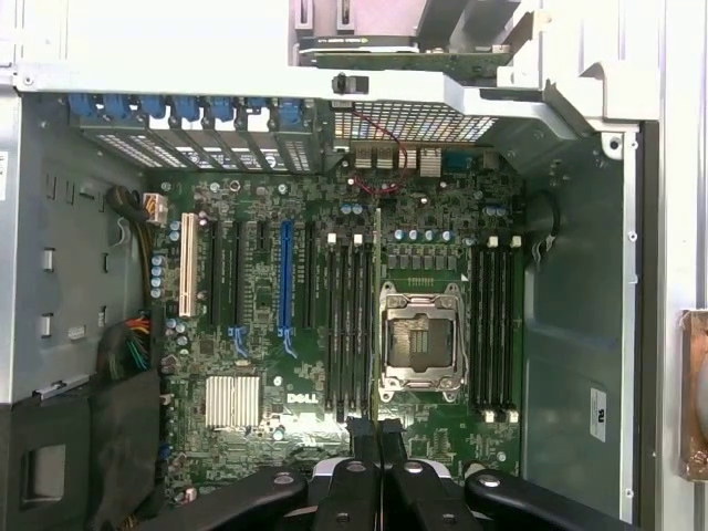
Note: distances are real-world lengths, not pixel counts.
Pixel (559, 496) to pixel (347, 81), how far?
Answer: approximately 8.2 inches
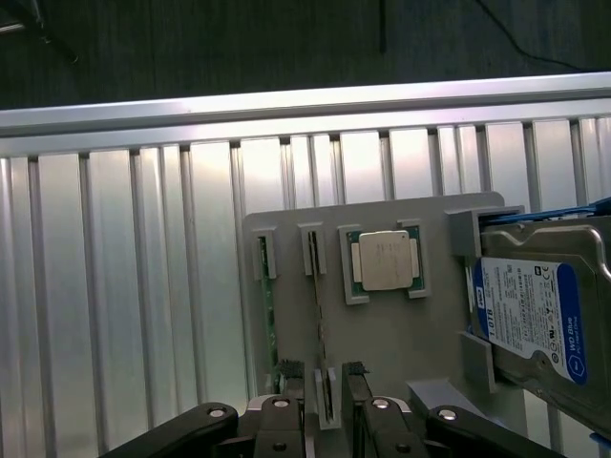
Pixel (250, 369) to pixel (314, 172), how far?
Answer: approximately 6.4 inches
